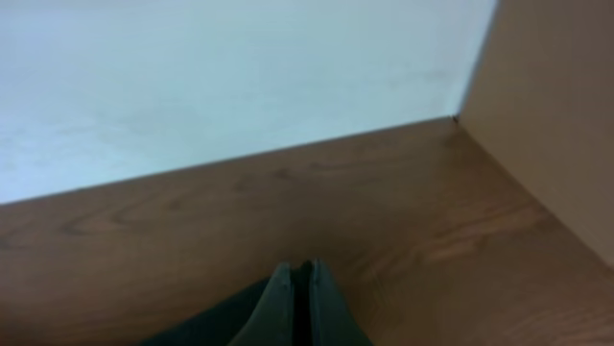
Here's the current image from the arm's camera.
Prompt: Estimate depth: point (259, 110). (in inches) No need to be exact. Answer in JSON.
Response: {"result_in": 25}

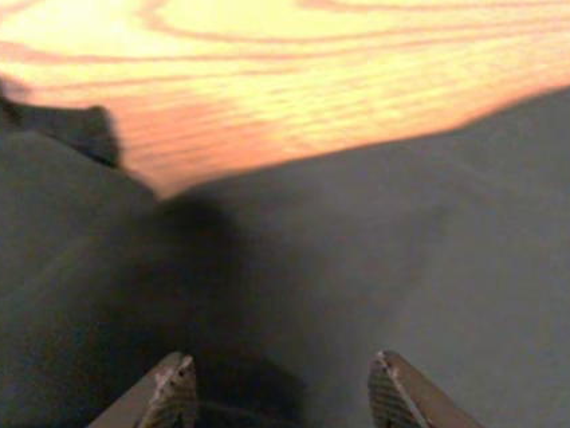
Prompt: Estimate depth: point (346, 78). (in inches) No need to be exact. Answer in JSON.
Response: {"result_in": 10}

